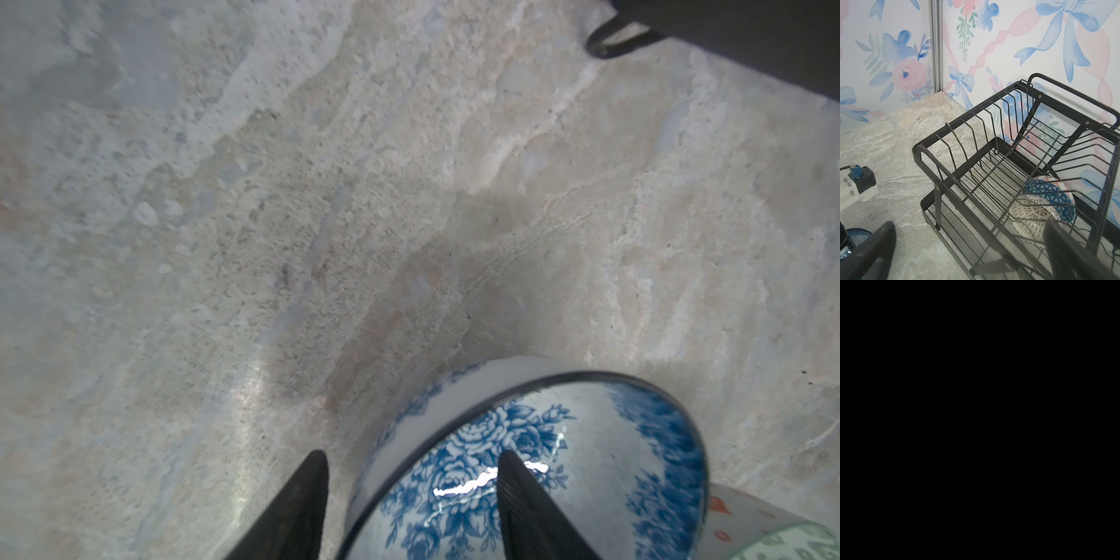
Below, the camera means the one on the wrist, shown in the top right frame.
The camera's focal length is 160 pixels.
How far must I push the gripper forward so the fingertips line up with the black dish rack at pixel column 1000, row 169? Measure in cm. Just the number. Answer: 31.9
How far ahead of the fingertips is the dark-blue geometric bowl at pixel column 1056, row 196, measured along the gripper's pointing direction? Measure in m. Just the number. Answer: 0.180
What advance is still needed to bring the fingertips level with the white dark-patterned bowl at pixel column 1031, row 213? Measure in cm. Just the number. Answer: 19.7
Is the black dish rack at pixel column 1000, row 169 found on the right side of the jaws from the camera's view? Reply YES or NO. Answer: YES
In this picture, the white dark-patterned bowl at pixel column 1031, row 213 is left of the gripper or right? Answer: right
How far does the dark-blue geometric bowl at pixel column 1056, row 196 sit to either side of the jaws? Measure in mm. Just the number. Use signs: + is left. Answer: -184
